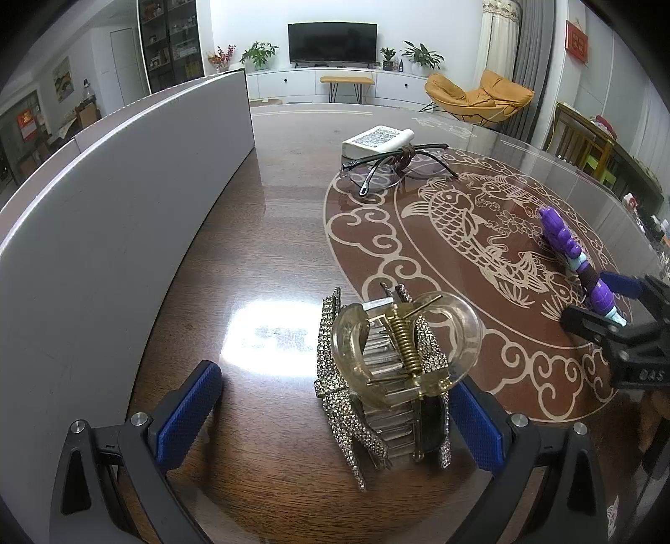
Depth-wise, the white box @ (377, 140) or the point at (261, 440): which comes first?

The point at (261, 440)

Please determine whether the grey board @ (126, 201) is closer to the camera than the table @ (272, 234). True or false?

True

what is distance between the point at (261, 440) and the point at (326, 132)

Roughly 337 millimetres

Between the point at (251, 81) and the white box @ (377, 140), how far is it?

Roughly 2897 millimetres

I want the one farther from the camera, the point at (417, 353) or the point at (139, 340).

The point at (139, 340)

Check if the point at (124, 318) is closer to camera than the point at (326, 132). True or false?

True

